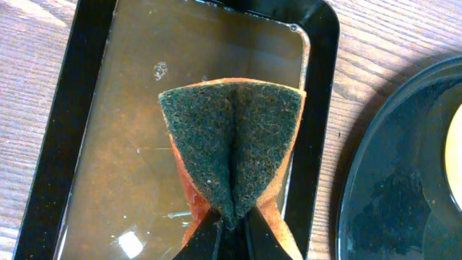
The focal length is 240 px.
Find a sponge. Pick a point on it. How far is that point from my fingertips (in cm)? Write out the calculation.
Where the fingertips would meet: pixel (230, 213), depth ≈ 9.5 cm
Sponge: pixel (233, 116), depth ≈ 9.1 cm
Ahead = object depth − fingertip depth = 9.1 − 9.5 = -0.4 cm
Right of the fingertips ≈ 0.1 cm
Down from the fingertips ≈ -3.9 cm
Distance = √(ahead² + right² + down²) = √((-0.4)² + 0.1² + (-3.9)²) = 3.9 cm
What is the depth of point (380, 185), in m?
0.222
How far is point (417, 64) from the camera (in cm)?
24.4
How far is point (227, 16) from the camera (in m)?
0.204
